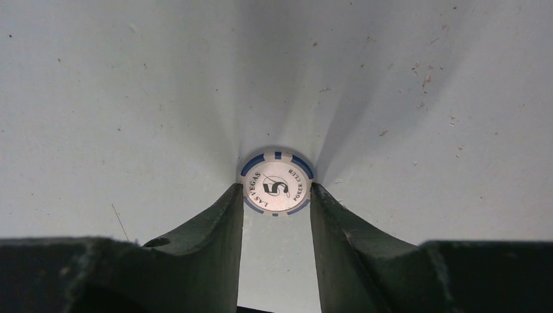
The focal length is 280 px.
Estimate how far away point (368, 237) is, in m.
0.08
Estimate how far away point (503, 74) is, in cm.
11.9
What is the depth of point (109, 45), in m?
0.12
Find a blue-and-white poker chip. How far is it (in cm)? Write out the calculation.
Location: (275, 174)
Edges: (242, 183), (310, 183)
Apparent span = 310 − 242 = 68 px
Actual span ≈ 3.5 cm
Depth = focal length × actual span ÷ apparent span = 280 × 3.5 ÷ 68 = 14.4 cm
